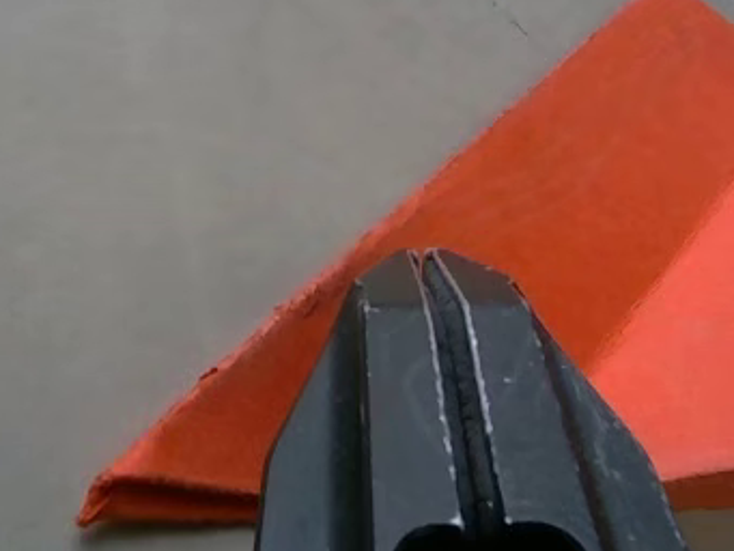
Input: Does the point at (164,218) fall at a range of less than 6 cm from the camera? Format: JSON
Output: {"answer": false}
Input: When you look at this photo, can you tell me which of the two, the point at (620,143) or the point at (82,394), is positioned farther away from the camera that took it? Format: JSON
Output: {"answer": "point at (620,143)"}
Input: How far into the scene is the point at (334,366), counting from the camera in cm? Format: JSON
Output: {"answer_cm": 7.7}
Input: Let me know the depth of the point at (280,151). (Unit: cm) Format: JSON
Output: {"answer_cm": 11.2}
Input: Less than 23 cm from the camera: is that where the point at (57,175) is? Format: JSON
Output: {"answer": true}
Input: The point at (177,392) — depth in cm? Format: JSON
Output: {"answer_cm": 9.2}
